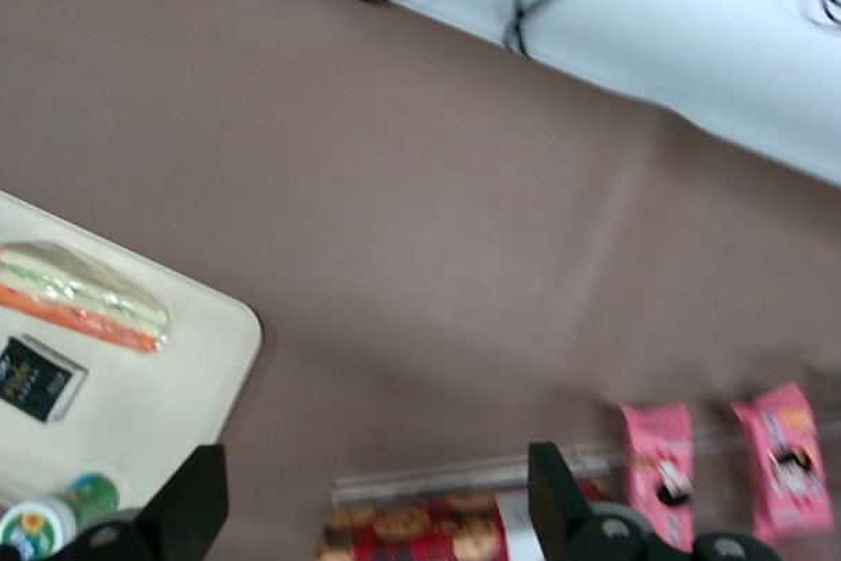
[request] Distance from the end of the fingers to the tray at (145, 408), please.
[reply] around 0.449 meters
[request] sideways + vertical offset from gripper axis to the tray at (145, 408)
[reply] left by 0.254 meters / down by 0.130 meters
